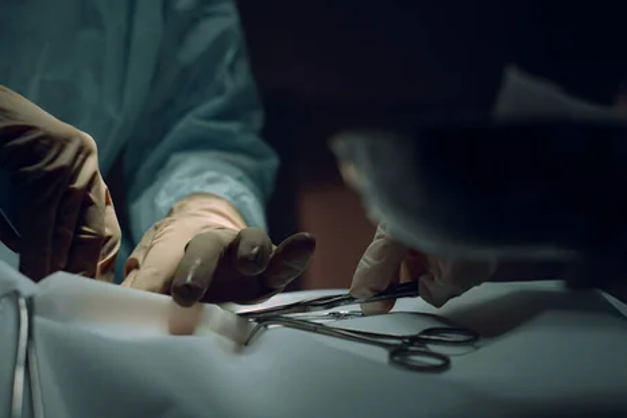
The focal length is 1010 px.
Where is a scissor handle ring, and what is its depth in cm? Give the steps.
Location: (446, 336)
Edge pixels: (415, 336), (478, 336)
Apparent size = 478 - 415 = 63 px
Actual size: about 3.9 cm
Depth = focal length * actual size / apparent size = 1010 * 3.9 / 63 = 62.5 cm
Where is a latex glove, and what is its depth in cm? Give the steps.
Location: (213, 256)
Edge pixels: (131, 254), (308, 259)
Apparent size = sqrt((308 - 131)^2 + (259 - 254)^2) = 177 px
Actual size: about 12.0 cm
Depth = focal length * actual size / apparent size = 1010 * 12.0 / 177 = 68.5 cm
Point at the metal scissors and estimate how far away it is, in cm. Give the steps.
Location: (397, 344)
Edge pixels: (237, 314), (472, 344)
Apparent size = sqrt((472 - 237)^2 + (344 - 314)^2) = 237 px
Actual size: about 14.5 cm
Depth = focal length * actual size / apparent size = 1010 * 14.5 / 237 = 61.8 cm
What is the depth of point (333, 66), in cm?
52.5
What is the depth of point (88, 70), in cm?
93.4
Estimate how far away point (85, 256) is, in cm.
67.8
